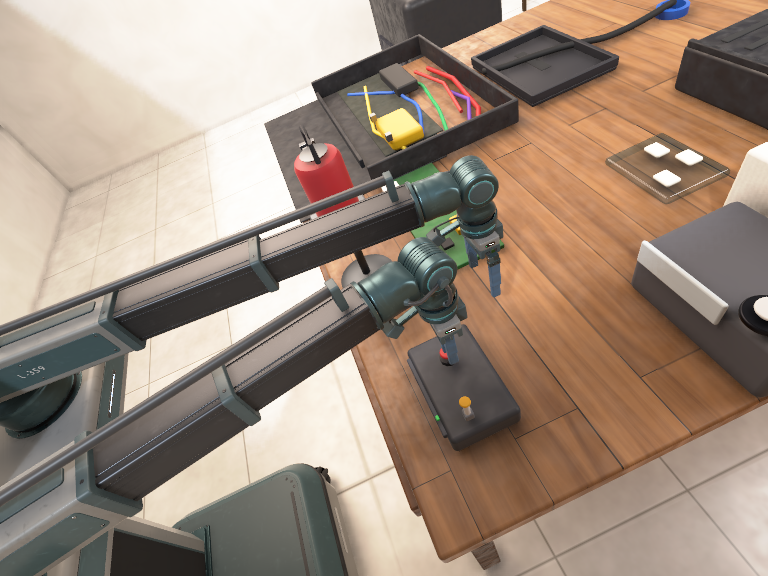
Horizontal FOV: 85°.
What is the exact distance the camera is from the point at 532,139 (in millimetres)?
1305

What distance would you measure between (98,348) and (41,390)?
0.528ft

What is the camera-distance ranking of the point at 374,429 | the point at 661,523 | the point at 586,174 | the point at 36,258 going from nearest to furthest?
the point at 586,174, the point at 661,523, the point at 374,429, the point at 36,258

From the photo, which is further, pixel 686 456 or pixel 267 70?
pixel 267 70

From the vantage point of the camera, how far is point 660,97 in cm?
127.1

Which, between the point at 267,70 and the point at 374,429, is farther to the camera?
the point at 267,70

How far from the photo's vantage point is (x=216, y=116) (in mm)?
3761

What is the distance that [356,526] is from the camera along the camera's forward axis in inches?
56.91

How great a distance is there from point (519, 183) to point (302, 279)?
1387mm

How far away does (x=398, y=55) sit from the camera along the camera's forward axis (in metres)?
1.85

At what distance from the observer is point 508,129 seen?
4.496 feet

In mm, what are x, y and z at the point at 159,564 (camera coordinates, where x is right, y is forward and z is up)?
(-564, 1060, -695)

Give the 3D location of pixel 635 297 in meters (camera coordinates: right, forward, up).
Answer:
(0.527, 0.884, -0.020)

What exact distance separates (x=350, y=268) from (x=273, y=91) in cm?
328.2

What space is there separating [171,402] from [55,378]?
335mm

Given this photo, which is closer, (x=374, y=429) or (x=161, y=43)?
(x=374, y=429)

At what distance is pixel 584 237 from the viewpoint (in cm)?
101.7

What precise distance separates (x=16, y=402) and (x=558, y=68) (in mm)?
1761

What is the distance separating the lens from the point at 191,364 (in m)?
2.11

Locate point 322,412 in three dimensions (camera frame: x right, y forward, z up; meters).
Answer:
(-0.255, 1.751, -0.517)

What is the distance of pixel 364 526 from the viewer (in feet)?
4.72

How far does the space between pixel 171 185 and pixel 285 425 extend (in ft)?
8.10

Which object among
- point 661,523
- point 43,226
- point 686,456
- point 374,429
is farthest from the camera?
point 43,226
